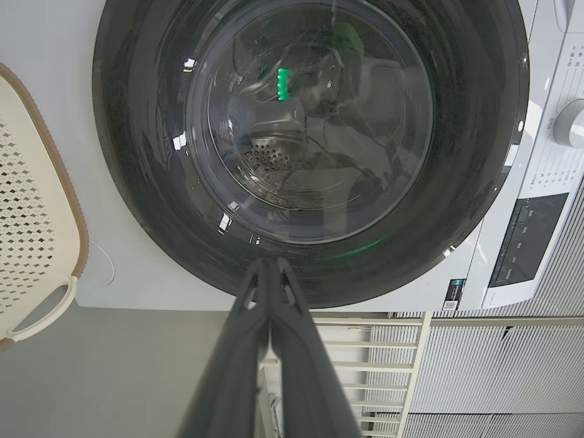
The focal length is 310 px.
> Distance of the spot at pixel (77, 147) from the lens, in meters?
0.368 meters
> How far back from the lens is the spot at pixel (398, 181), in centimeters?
36.6 centimeters
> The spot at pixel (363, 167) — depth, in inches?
14.7 inches
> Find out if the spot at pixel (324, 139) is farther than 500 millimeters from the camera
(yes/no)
no
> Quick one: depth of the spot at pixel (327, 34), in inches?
12.6 inches
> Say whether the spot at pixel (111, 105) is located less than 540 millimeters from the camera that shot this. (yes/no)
yes
